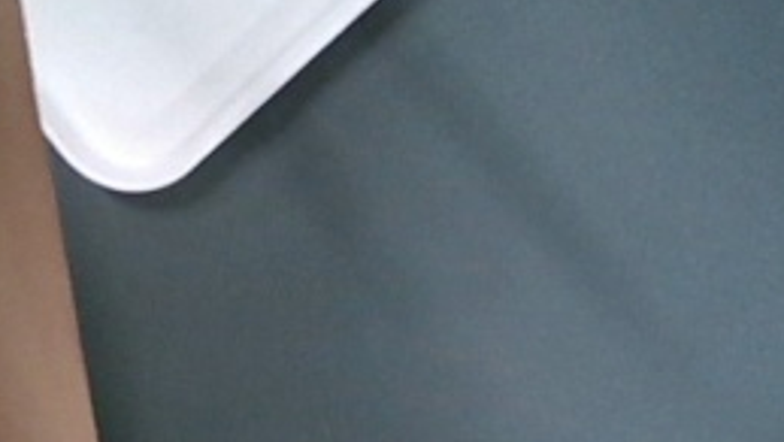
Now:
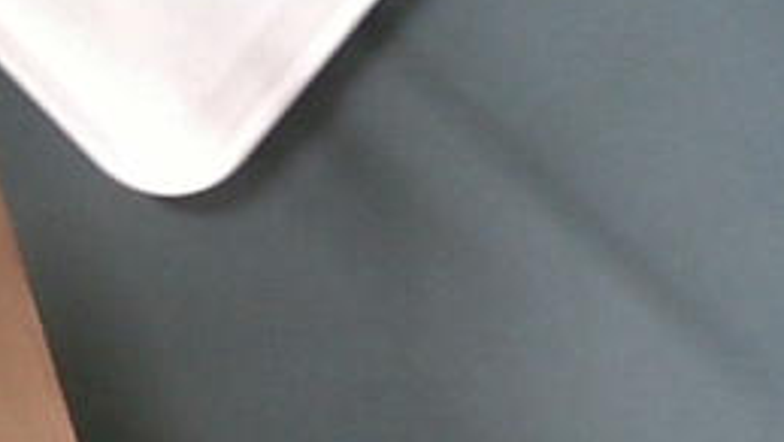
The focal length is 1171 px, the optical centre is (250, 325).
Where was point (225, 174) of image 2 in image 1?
[181, 176]
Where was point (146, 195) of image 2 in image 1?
[106, 189]
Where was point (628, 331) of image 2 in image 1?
[516, 353]
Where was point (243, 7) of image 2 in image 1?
[215, 31]
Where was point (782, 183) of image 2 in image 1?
[657, 241]
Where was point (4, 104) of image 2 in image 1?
out of view
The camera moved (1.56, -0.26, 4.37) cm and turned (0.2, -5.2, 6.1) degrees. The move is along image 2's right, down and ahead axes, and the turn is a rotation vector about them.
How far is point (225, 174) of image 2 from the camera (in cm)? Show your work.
Match in image 1: (181, 176)
Lens distortion: small
Corrected for the turn = (181, 176) rotated by (-0.2, 5.2, -6.1) degrees = (272, 183)
Parallax in x = 272 - 225 = 47 px
Pixels from centre = 272 - 250 = 22 px
Depth = (focal length * move right - pixels from centre * move ahead) / parallax = (1171 * 1.56 - 22 * 4.37) / 47 = (1826.76 - 96.14) / 47 = 1730.62 / 47 = 36.8 cm
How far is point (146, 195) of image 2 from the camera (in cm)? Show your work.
Match in image 1: (106, 189)
Lens distortion: small
Corrected for the turn = (106, 189) rotated by (-0.2, 5.2, -6.1) degrees = (200, 204)
Parallax in x = 200 - 146 = 54 px
Pixels from centre = 200 - 250 = -50 px
Depth = (focal length * move right - pixels from centre * move ahead) / parallax = (1171 * 1.56 - (-50) * 4.37) / 54 = (1826.76 - (-218.5)) / 54 = 2045.26 / 54 = 37.9 cm
